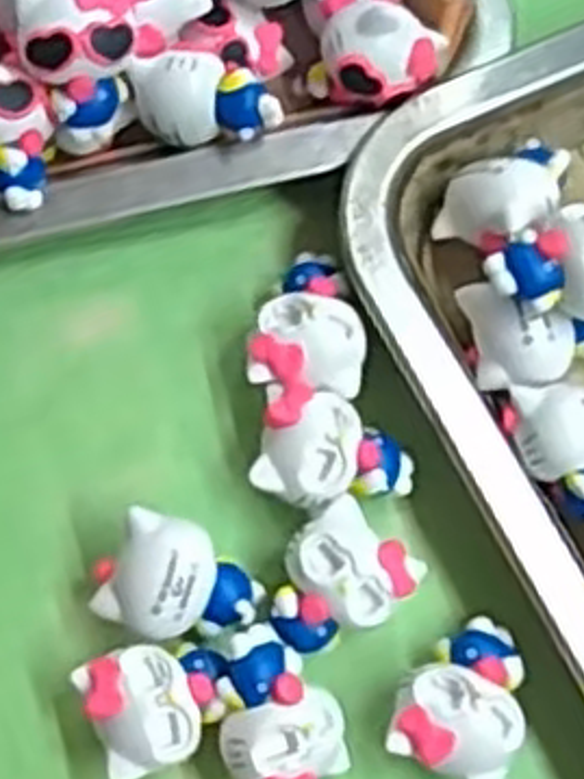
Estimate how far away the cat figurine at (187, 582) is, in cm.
27.9
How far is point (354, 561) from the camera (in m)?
0.271
